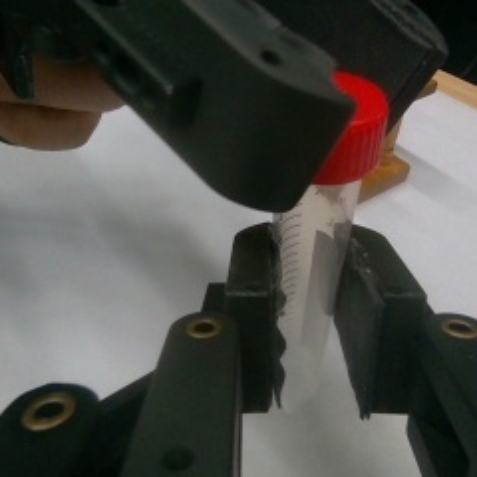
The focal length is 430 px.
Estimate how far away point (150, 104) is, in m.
0.06
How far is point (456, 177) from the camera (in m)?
0.36
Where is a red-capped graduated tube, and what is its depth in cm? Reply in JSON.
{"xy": [313, 227], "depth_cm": 7.6}
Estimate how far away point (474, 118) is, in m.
0.44
